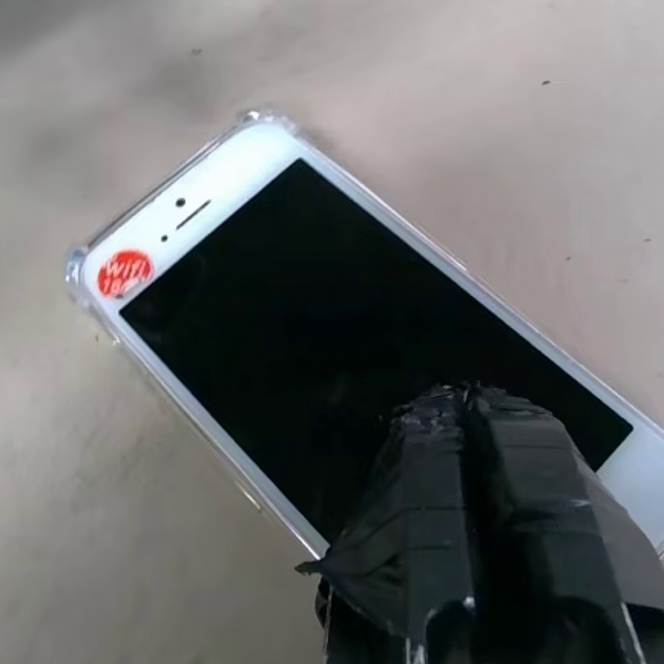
Q: The small red sticker at x=126, y=272, length end to end (m)? Digits only.
A: 0.012
Q: How far does the white smartphone at x=374, y=376 lie from the point of view of this shot (m)? Digits only.
A: 0.112
Q: Depth to the small red sticker at x=126, y=272, please. Measure in m. Digits only.
A: 0.121
